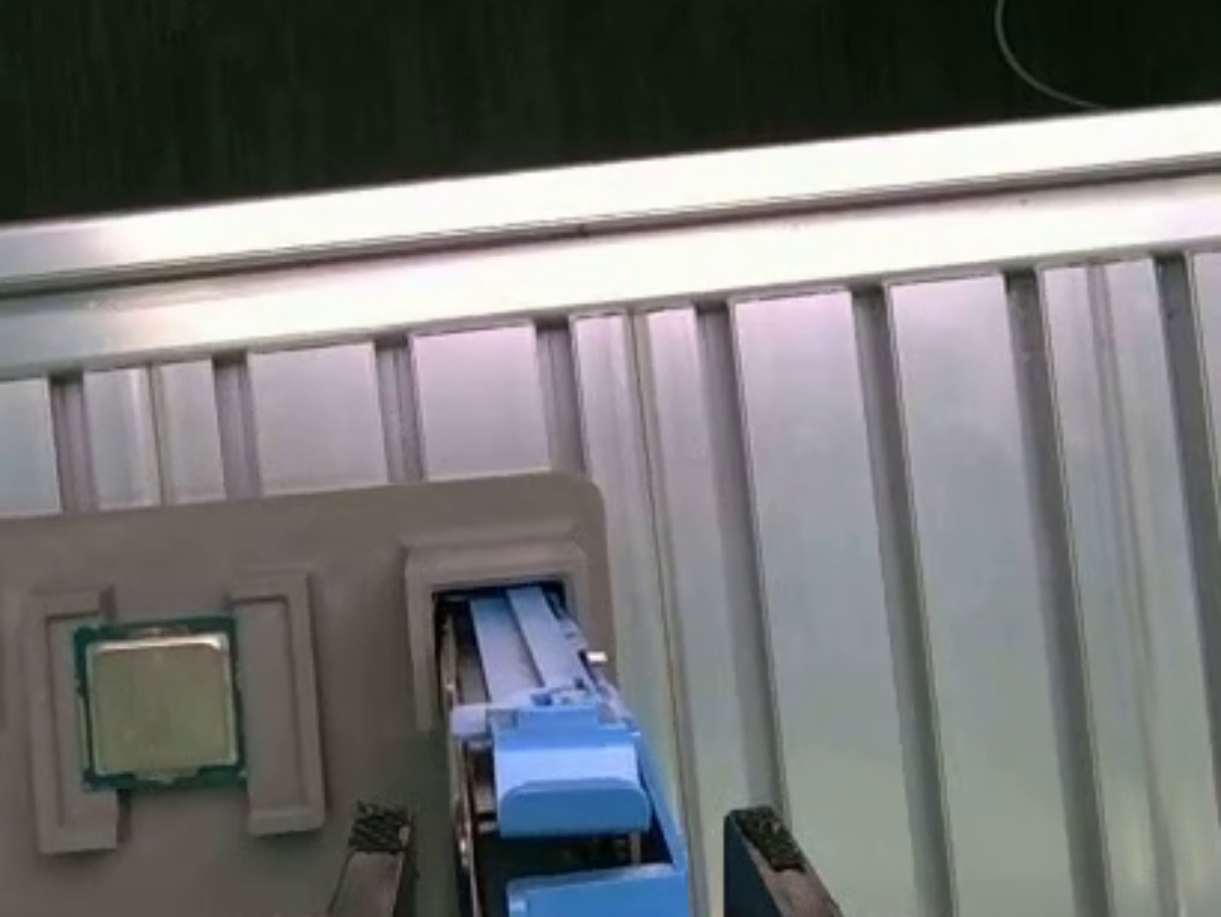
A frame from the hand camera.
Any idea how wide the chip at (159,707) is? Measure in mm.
The breadth of the chip at (159,707) is about 35 mm.

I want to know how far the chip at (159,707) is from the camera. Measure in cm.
The z-distance from the camera to the chip at (159,707) is 26.4 cm.

